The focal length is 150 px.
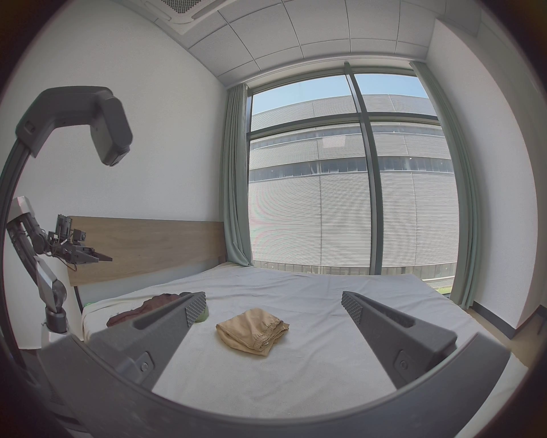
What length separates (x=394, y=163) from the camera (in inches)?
45.61

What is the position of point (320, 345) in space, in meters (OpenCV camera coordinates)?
(0.181, 0.475, 0.436)

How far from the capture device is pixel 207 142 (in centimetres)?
154.6

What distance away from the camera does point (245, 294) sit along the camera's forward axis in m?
0.896

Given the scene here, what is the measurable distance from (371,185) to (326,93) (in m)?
1.340

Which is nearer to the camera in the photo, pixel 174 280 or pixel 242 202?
pixel 174 280

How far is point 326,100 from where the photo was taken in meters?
1.481

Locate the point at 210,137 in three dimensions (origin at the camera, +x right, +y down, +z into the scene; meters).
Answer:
(-0.763, -1.004, 1.583)

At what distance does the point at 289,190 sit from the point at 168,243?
1.285 m

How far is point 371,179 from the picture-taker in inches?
49.48

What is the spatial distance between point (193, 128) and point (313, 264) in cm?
194.8

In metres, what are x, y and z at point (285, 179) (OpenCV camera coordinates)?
(0.141, -0.452, 1.633)

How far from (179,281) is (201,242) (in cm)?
46.2

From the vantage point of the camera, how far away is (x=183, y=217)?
125.6 cm

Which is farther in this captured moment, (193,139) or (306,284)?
(193,139)

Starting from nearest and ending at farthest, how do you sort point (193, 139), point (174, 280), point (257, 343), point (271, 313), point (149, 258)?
point (257, 343) < point (271, 313) < point (149, 258) < point (174, 280) < point (193, 139)

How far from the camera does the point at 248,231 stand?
159.4 cm

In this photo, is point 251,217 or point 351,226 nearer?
point 351,226

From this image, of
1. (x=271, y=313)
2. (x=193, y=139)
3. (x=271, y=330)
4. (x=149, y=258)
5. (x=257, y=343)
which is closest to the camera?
(x=257, y=343)

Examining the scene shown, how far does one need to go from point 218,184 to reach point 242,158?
43.0 cm

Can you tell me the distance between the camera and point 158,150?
992 millimetres

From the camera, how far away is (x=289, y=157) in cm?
163.1

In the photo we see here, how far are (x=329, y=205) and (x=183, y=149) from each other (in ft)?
5.177
